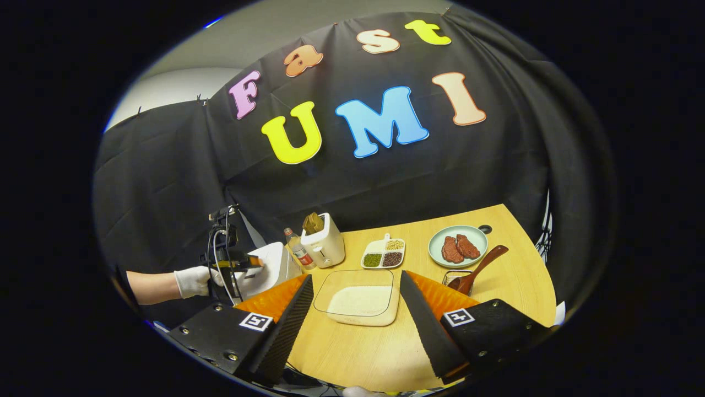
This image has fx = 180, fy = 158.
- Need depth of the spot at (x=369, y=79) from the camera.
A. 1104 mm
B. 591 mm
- B.
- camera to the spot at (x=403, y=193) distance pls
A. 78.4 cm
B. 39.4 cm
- A.
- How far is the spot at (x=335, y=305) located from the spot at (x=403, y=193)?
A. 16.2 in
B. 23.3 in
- B.
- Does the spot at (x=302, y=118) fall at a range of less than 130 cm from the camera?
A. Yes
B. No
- A.
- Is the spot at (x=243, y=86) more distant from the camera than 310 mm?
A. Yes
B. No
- A.
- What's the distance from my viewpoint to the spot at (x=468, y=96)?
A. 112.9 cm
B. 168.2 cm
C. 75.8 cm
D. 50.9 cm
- D.
